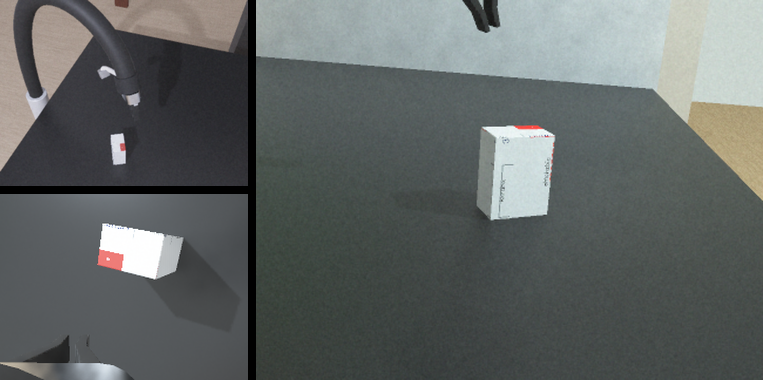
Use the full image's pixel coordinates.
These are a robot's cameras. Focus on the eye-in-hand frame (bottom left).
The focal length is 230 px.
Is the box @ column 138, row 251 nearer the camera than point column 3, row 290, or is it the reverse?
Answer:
In this photo, of the box @ column 138, row 251 and point column 3, row 290, the one closer to the camera is the box @ column 138, row 251.
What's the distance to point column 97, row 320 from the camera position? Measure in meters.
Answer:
From the viewpoint of this photo, point column 97, row 320 is 0.389 m away.
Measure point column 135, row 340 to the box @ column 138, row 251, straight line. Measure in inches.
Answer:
The distance from point column 135, row 340 to the box @ column 138, row 251 is 6.8 in.
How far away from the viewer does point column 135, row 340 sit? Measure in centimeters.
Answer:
Seen from the camera, point column 135, row 340 lies at a depth of 36.4 cm.
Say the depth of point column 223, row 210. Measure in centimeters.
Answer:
Relative to the camera, point column 223, row 210 sits at a depth of 28.9 cm.
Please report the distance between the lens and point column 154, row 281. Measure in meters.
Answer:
In this image, the depth of point column 154, row 281 is roughly 0.337 m.
